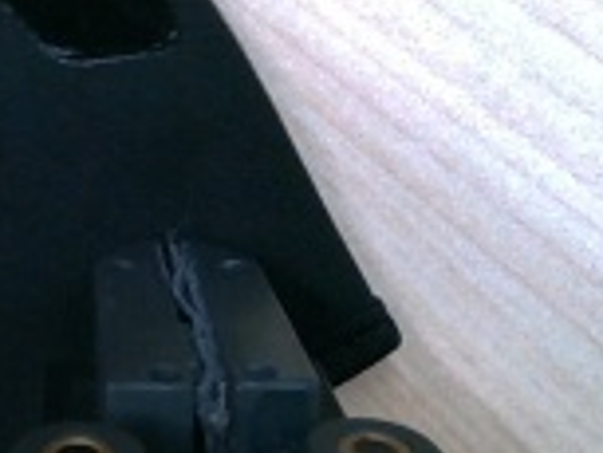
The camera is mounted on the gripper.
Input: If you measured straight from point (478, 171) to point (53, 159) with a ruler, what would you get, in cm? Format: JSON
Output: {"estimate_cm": 5.6}
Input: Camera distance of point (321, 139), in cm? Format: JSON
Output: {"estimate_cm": 11.8}
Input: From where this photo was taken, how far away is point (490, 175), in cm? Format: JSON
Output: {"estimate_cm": 12.1}
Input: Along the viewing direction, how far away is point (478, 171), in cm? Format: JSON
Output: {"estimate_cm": 12.1}
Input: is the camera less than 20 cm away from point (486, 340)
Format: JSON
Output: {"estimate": true}
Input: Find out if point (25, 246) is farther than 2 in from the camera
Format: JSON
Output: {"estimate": true}
